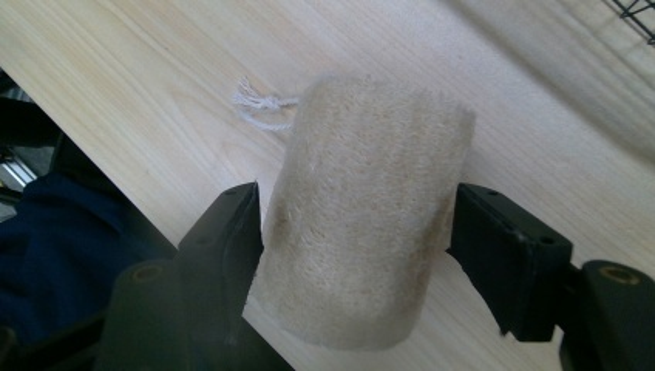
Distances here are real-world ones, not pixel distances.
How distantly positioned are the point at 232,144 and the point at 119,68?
8.3 centimetres

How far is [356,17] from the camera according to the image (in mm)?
142

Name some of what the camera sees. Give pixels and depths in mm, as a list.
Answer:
- loofah (363, 215): 95 mm

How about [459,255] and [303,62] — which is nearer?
[459,255]

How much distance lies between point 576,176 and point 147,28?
0.698ft

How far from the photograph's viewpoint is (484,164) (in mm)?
137

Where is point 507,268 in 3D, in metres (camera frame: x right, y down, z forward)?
(0.040, 0.018, 0.074)

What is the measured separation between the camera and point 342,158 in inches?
3.71

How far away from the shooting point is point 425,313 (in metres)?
0.155

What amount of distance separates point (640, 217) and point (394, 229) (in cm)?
10.4

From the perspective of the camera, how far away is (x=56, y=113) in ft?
0.681

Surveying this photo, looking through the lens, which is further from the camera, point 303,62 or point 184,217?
point 184,217

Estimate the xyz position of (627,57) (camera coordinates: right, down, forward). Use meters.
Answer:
(0.106, -0.045, 0.118)

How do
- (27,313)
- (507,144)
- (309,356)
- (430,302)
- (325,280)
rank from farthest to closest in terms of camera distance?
(27,313) → (309,356) → (430,302) → (507,144) → (325,280)

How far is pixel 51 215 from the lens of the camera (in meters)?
0.290

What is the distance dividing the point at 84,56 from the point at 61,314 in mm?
195

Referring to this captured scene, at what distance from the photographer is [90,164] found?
1.001 ft

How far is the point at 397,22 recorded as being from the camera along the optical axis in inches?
5.42
